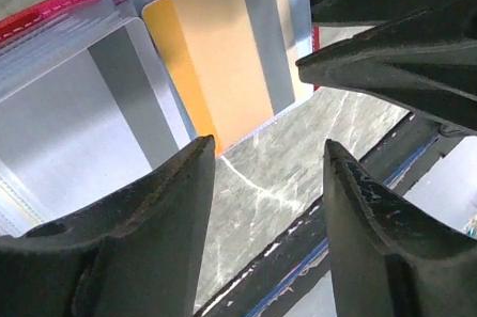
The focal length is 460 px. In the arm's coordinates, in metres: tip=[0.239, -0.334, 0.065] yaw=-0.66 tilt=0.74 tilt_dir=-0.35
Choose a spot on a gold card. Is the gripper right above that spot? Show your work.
Gold card: at (226, 53)
Where the gripper would land: (197, 86)
Gap right in the picture ~ 0.013 m
Gap up in the picture ~ 0.009 m
Picture right, in the arm's axes = (cos(yaw), sin(yaw)) = (cos(-0.66), sin(-0.66)) = (0.790, -0.613)
Picture up, in the arm's axes = (-sin(yaw), cos(yaw)) = (0.613, 0.790)
Move = gap right * picture right + gap up * picture up = 0.013 * (0.790, -0.613) + 0.009 * (0.613, 0.790) = (0.016, -0.001) m
Target = tip + move = (0.239, -0.334) + (0.016, -0.001) = (0.255, -0.335) m
Distance to move = sqrt(0.016**2 + (-0.001)**2) = 0.016 m
Lined up (within 0.02 m)? 0.016 < 0.02, so yes
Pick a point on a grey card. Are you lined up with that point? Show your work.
Grey card: at (65, 124)
Where the gripper would land: (197, 86)
Gap right in the picture ~ -0.048 m
Gap up in the picture ~ 0.013 m (measured parallel to the ground, though from here the point appears below the landing spot)
Picture right, in the arm's axes = (cos(yaw), sin(yaw)) = (cos(-0.66), sin(-0.66)) = (0.790, -0.613)
Picture up, in the arm's axes = (-sin(yaw), cos(yaw)) = (0.613, 0.790)
Move = gap right * picture right + gap up * picture up = -0.048 * (0.790, -0.613) + 0.013 * (0.613, 0.790) = (-0.030, 0.040) m
Target = tip + move = (0.239, -0.334) + (-0.030, 0.040) = (0.209, -0.294) m
Distance to move = sqrt((-0.030)**2 + 0.040**2) = 0.050 m
Lined up (within 0.02 m)? 0.050 >= 0.02, so no
